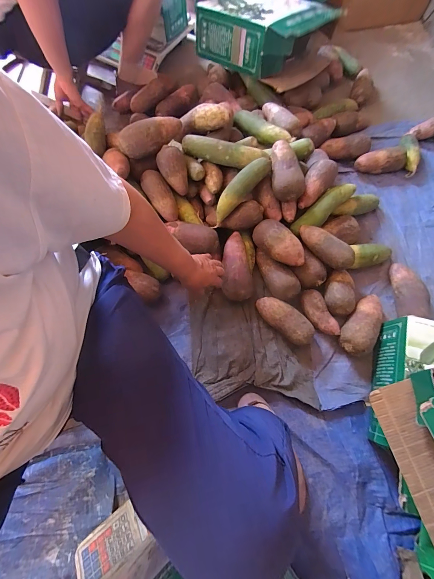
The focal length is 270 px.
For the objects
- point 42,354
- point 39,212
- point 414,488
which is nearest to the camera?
point 39,212

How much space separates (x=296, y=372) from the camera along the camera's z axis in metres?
0.678

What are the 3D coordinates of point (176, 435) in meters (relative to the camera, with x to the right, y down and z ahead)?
(-0.041, 0.140, 0.273)

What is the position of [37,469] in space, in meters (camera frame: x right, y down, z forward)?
(-0.404, 0.400, 0.622)

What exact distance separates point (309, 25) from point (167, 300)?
0.874m

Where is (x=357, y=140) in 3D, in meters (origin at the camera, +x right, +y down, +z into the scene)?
(0.436, -0.468, 0.845)

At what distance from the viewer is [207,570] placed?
22.0cm

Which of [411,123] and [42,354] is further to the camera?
[411,123]

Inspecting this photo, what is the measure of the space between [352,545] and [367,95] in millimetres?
1255

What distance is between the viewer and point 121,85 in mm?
949

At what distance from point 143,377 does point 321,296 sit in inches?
21.35

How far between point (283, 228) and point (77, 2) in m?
0.871

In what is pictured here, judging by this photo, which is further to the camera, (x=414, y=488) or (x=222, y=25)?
(x=222, y=25)

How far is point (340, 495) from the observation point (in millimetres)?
619

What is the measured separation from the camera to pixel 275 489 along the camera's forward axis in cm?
24.0

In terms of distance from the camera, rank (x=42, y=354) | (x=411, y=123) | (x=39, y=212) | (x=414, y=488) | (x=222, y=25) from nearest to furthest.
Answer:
1. (x=39, y=212)
2. (x=42, y=354)
3. (x=414, y=488)
4. (x=222, y=25)
5. (x=411, y=123)

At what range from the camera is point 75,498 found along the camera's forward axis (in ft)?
2.013

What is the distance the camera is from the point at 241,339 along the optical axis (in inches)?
28.27

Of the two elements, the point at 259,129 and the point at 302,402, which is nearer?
the point at 302,402

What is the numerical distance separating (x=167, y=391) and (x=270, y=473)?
12.0 centimetres

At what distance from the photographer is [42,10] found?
0.629m

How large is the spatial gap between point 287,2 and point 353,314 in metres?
0.921

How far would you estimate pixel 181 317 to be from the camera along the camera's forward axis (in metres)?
0.753
